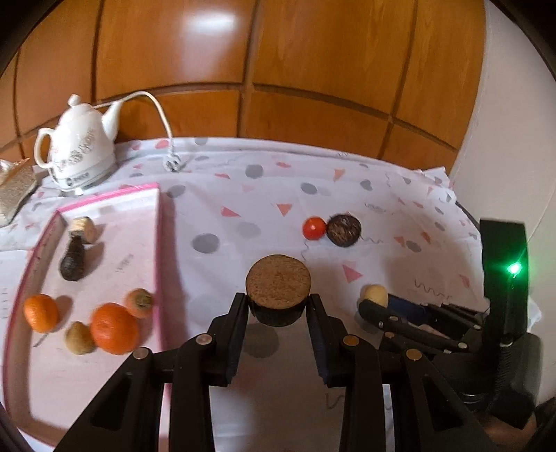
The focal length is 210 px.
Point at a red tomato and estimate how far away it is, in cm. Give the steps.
Pixel: (313, 226)
Opposite edges: (314, 216), (314, 240)
Apparent size = 240 - 216 = 24 px
True size ≈ 2.8 cm
Depth = focal length × true size / apparent size = 210 × 2.8 / 24 = 24.5 cm
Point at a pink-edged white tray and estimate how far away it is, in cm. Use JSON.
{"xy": [113, 266], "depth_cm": 17.6}
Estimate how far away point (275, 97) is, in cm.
39.3
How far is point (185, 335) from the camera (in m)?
0.146
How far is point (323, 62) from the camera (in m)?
0.337
